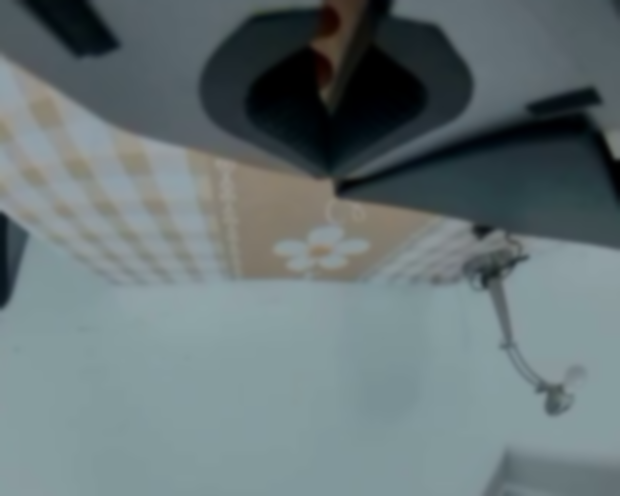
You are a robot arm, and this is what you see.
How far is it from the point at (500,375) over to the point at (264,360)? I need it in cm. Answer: About 86.1 cm, straight-line.
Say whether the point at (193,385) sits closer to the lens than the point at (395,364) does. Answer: Yes.
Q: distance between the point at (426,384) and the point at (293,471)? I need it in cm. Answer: I'd say 43.5 cm.
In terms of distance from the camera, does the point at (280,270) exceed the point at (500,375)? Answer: No.
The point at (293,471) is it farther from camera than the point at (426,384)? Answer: No.
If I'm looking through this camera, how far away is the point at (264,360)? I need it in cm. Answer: Close to 46.7 cm.
